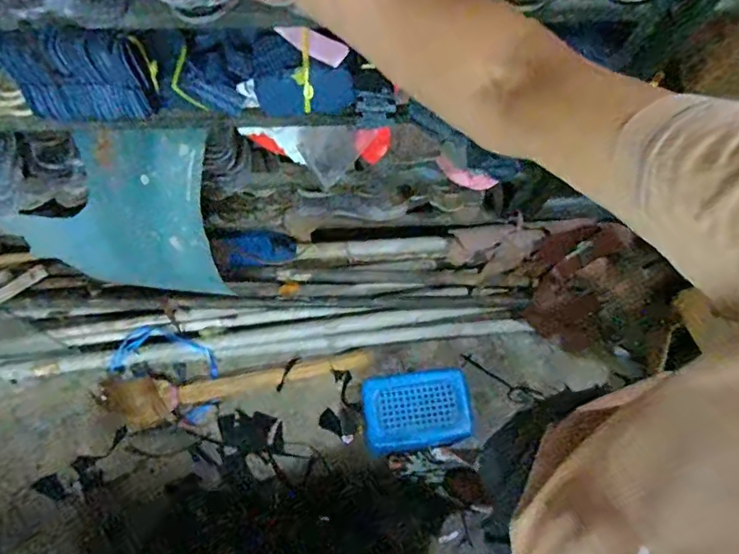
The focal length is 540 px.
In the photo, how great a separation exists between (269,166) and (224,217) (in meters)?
0.16

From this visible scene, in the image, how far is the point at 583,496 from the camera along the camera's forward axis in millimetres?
399

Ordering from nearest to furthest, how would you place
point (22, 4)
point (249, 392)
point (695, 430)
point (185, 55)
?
point (695, 430), point (22, 4), point (185, 55), point (249, 392)

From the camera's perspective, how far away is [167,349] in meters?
1.38

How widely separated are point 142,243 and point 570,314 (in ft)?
3.40

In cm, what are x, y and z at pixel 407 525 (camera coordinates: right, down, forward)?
(9.3, 60.7, 131.8)

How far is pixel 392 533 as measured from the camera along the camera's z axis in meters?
1.32

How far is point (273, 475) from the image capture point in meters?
1.38

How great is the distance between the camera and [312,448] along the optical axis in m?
1.39

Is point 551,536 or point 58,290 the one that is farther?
point 58,290

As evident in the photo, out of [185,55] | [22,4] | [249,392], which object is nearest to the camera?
[22,4]

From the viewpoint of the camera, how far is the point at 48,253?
1.26 meters

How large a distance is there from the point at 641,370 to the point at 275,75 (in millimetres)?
1129

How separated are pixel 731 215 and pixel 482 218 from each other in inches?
43.77

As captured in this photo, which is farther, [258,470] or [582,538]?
[258,470]

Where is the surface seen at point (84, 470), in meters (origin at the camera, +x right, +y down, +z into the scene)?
(-0.701, 0.476, 1.322)

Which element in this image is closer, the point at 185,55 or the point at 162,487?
the point at 185,55

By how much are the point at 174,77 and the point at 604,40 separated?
24.22 inches

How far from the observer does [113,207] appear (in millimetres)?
1068

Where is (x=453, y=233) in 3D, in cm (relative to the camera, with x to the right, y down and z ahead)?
(21.0, -11.0, 135.2)

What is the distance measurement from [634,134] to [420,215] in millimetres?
1082

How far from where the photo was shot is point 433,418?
4.243ft

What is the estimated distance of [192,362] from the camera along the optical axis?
56.17 inches
